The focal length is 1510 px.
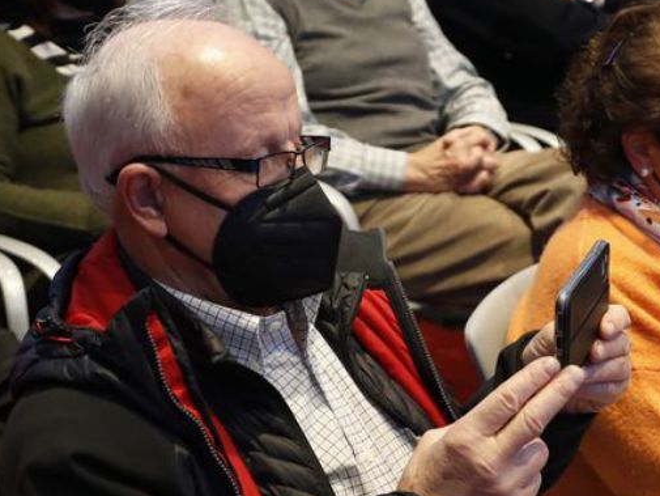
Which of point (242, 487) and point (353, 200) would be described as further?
point (353, 200)

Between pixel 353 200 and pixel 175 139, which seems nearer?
pixel 175 139

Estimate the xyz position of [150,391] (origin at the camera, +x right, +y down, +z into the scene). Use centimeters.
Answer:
(-16, 13, 137)

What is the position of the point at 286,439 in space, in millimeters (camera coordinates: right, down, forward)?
(-40, 180, 1429)

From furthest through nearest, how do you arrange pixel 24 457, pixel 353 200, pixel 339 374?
pixel 353 200
pixel 339 374
pixel 24 457

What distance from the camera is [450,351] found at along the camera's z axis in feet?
13.0

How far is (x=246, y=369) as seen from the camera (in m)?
1.42

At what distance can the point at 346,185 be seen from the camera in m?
3.03

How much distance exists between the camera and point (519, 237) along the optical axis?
2925mm

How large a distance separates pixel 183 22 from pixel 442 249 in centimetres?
143

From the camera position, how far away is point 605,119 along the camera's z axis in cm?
194

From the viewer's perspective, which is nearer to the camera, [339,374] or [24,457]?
[24,457]

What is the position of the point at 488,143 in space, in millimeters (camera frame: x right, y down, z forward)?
(329, -217, 3133)

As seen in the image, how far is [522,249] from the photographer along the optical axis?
115 inches

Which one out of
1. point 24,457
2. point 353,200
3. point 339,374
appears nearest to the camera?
point 24,457

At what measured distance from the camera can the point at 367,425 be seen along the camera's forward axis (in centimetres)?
154

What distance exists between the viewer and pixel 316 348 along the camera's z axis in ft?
5.15

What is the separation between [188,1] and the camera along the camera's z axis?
1681 mm

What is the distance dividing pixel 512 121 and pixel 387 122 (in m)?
0.60

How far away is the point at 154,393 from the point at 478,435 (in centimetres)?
29

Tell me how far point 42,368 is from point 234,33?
39 centimetres

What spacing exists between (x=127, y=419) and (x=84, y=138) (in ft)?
1.10

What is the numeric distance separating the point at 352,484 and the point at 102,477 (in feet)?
0.93
